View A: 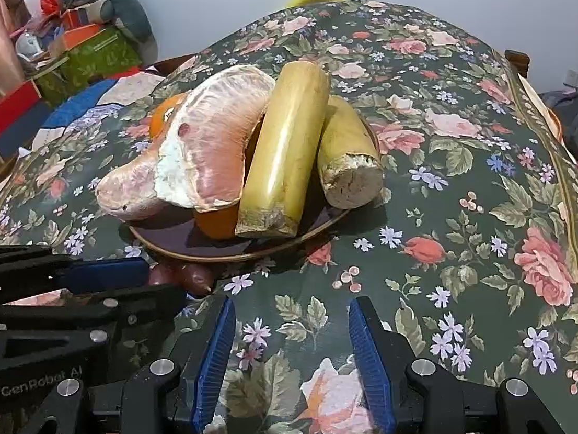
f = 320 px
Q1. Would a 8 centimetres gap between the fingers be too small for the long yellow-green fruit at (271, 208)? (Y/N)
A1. N.

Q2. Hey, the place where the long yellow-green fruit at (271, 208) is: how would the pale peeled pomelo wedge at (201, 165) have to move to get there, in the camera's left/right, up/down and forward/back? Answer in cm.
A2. Right 4.0 centimetres; down 2.5 centimetres; back 1.8 centimetres.

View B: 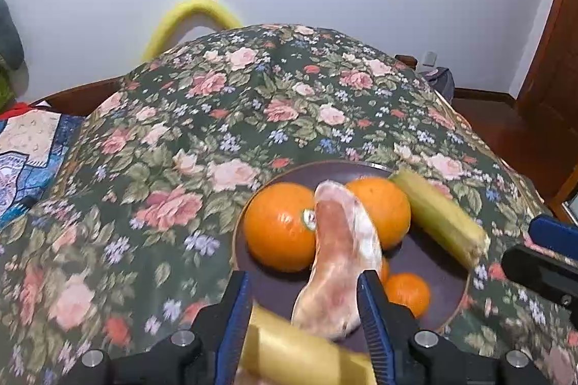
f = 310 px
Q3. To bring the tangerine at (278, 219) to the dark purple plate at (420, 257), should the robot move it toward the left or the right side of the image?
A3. Right.

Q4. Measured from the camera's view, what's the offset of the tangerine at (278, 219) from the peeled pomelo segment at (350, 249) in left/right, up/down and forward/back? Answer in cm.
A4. Left 4.5 centimetres; up 1.8 centimetres; forward 1.3 centimetres.

